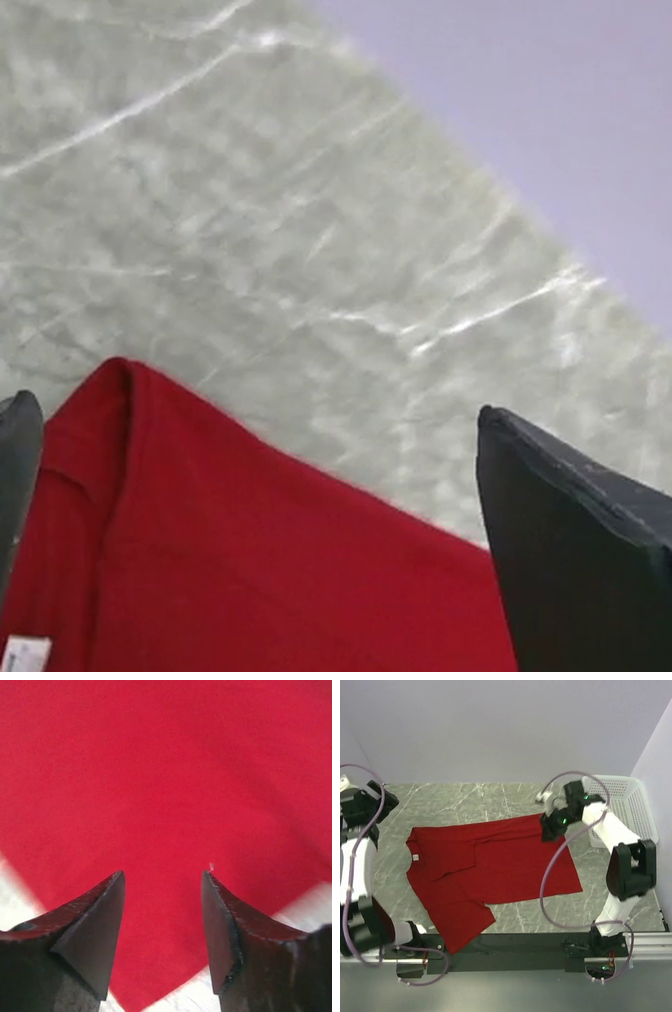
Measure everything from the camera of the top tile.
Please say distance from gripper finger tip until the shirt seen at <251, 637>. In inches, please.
11.0 inches
